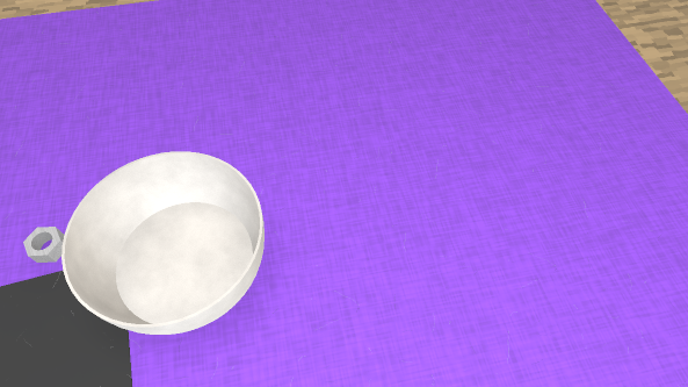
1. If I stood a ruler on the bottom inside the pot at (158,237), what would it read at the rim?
6.5 cm
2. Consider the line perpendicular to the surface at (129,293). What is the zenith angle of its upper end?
0°
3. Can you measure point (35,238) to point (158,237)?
12.3 cm
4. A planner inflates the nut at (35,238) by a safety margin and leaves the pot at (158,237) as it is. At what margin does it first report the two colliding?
5.0 cm
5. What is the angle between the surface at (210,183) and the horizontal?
74°
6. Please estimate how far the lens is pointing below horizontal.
58°
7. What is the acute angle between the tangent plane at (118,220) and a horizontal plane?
69°
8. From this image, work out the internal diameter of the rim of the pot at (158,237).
16.7 cm
